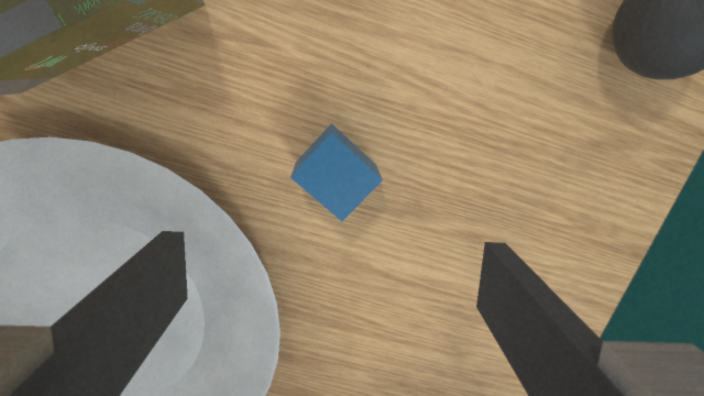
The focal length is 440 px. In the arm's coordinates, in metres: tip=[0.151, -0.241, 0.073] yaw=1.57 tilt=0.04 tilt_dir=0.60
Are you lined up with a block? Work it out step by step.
Block: at (337, 173)
Going straight down, the gripper lands at: (333, 191)
Gap right in the image ≈ 0.001 m
Gap up in the image ≈ 0.011 m
Image right, in the arm's axes = (cos(yaw), sin(yaw)) = (cos(1.57), sin(1.57)) = (0.001, 1.000)
Image up, in the arm's axes = (-sin(yaw), cos(yaw)) = (-1.000, 0.001)
Move = gap right · image right + gap up · image up = 0.001 · (0.001, 1.000) + 0.011 · (-1.000, 0.001) = (-0.011, 0.001) m
New position = tip + move = (0.151, -0.241) + (-0.011, 0.001) = (0.140, -0.240) m
Distance to move = √((-0.011)² + 0.001²) = 0.011 m
Lined up (within 0.02 m)? 0.011 < 0.02, so yes
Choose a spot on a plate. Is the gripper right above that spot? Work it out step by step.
Plate: at (100, 226)
Going straight down, the gripper lands at: (333, 191)
Gap right in the image ≈ -0.142 m
Gap up in the image ≈ -0.035 m
Image right, in the arm's axes = (cos(yaw), sin(yaw)) = (cos(1.57), sin(1.57)) = (0.001, 1.000)
Image up, in the arm's axes = (-sin(yaw), cos(yaw)) = (-1.000, 0.001)
Move = gap right · image right + gap up · image up = -0.142 · (0.001, 1.000) + (-0.035) · (-1.000, 0.001) = (0.035, -0.142) m
New position = tip + move = (0.151, -0.241) + (0.035, -0.142) = (0.186, -0.383) m
Distance to move = √(0.035² + (-0.142)²) = 0.146 m
Lined up (within 0.02 m)? 0.146 ≥ 0.02, so no
